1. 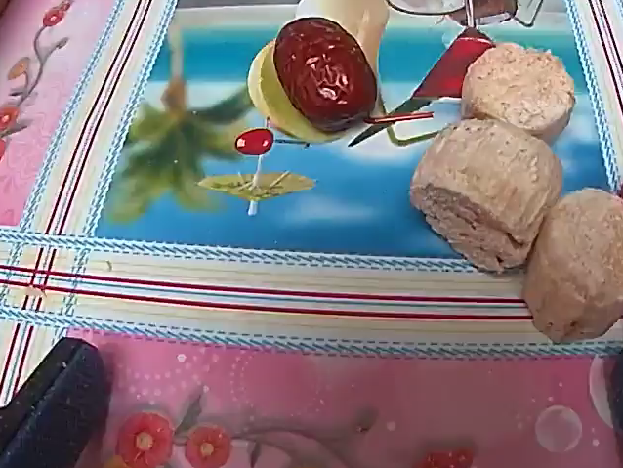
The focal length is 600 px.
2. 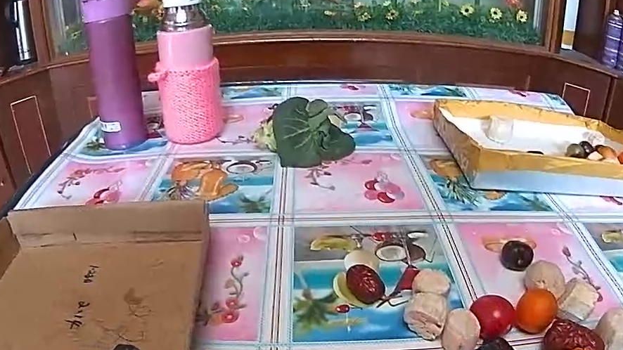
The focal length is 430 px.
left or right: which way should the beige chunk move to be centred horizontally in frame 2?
left
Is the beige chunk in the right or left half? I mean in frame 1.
right
